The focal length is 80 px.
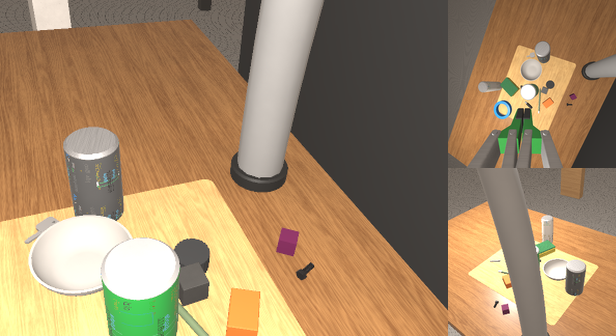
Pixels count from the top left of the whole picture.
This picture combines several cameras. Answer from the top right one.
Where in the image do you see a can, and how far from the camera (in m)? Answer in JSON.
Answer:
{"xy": [529, 91], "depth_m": 0.369}

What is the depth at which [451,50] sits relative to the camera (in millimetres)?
1382

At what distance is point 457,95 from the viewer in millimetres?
1361

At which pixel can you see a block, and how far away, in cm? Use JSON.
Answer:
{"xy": [548, 102], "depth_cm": 43.7}

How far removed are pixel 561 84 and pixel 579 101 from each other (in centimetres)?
12.6

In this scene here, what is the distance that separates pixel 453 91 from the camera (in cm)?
137.6

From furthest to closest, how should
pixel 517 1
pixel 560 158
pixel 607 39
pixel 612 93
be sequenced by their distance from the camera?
pixel 612 93
pixel 517 1
pixel 560 158
pixel 607 39

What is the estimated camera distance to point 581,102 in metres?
0.43

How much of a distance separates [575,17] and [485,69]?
0.59m

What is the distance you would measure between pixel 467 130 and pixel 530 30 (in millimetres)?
771

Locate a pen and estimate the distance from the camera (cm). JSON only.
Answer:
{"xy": [539, 101], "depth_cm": 46.1}

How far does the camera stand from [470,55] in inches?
51.40

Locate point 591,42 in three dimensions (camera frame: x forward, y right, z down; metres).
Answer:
(0.418, 0.300, -0.210)

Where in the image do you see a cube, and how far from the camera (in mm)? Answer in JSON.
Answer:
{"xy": [544, 90], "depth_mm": 433}

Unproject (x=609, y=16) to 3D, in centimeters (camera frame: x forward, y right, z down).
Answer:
(40.2, 37.7, -32.8)

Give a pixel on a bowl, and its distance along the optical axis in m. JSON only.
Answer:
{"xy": [531, 69], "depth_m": 0.475}

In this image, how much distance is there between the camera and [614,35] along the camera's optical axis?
39.8 centimetres

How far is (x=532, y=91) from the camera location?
0.37m

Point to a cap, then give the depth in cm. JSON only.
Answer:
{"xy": [550, 84], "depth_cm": 43.5}

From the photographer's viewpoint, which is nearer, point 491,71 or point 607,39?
point 607,39

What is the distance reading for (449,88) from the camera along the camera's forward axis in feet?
4.58

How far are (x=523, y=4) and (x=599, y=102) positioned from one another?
0.69 metres

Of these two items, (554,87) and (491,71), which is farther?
(491,71)
